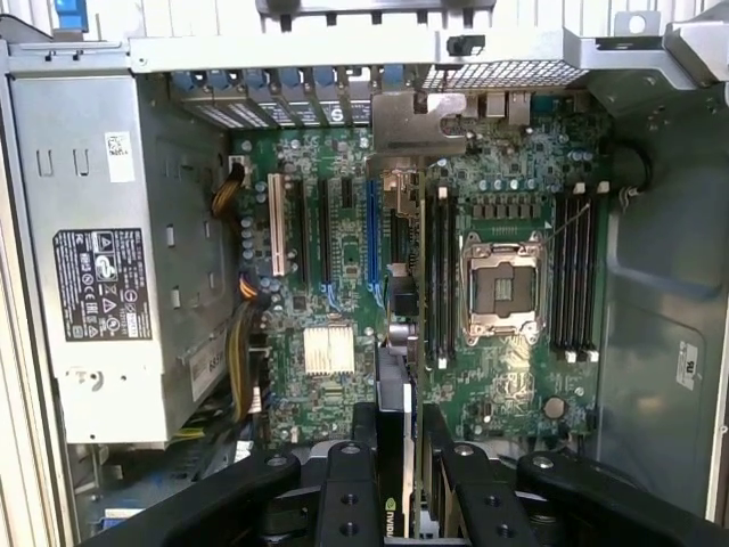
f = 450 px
The 3D distance between the motherboard at (512,393) and the spot at (483,197) comes to 7.1 inches.
Looking at the spot at (638,56) and the motherboard at (512,393), the camera sits closer to the spot at (638,56).
Measured from the camera, the spot at (483,197) sits behind the spot at (617,38) by 5.7 inches.
Behind the spot at (107,305), at a greater camera distance, sits the spot at (173,443), by 4.9 inches.
The spot at (47,194) sits 9.6 inches from the camera.
The 3D distance between the spot at (107,305) and the spot at (47,194) comes to 2.7 inches.
A string stretched from the spot at (617,38) to the spot at (638,56) would measure 0.6 inches.
